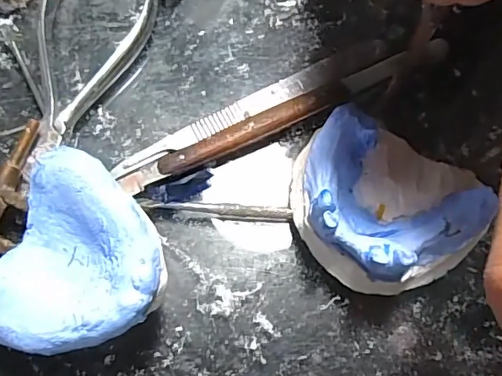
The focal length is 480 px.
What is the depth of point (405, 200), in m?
0.159
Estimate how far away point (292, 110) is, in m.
0.198
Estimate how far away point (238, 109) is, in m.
0.202
